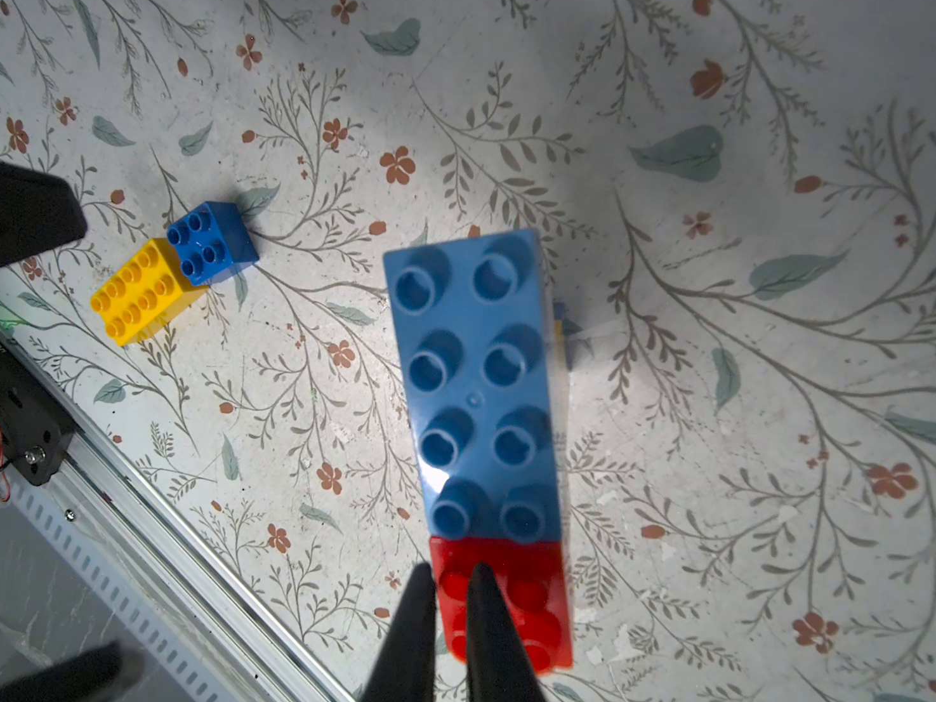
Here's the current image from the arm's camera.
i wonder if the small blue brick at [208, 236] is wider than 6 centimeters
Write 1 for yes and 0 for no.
0

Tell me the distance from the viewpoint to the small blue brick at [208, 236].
21.8 centimeters

